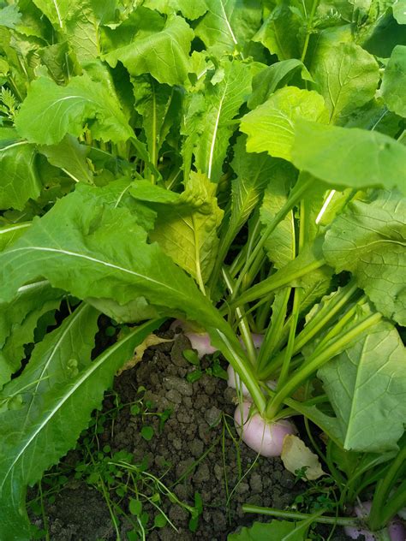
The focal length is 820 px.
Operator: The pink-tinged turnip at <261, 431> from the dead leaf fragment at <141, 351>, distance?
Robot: Around 6.7 inches.
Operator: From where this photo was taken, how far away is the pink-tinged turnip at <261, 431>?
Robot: Approximately 34.6 inches.
